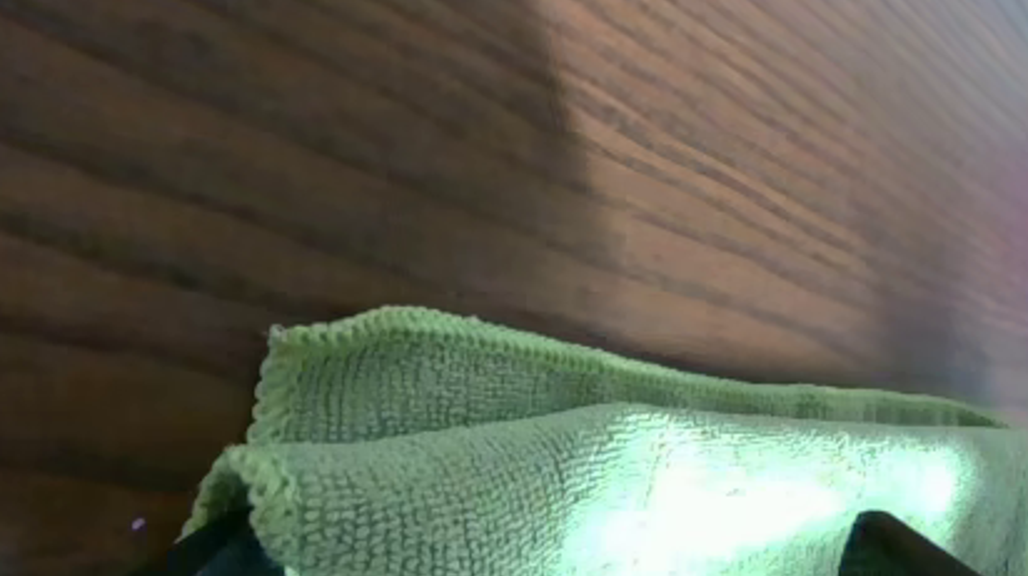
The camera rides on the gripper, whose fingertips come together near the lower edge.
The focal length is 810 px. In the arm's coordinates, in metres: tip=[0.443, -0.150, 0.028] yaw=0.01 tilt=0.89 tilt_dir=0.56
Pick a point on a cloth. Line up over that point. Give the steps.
Cloth: at (555, 512)
Spot straight below the gripper: (462, 518)
Gap right in the image ≈ 0.020 m
Gap up in the image ≈ -0.004 m
Image right, in the arm's axes = (cos(yaw), sin(yaw)) = (cos(0.01), sin(0.01)) = (1.000, 0.010)
Image up, in the arm's axes = (-sin(yaw), cos(yaw)) = (-0.010, 1.000)
Move = gap right * image right + gap up * image up = 0.020 * (1.000, 0.010) + (-0.004) * (-0.010, 1.000) = (0.020, -0.004) m
Goal = tip + move = (0.443, -0.150) + (0.020, -0.004) = (0.463, -0.154) m
Distance to move = sqrt(0.020^2 + (-0.004)^2) = 0.02040 m
Lined up already (within 0.02 m)? 0.02040 >= 0.02, so no
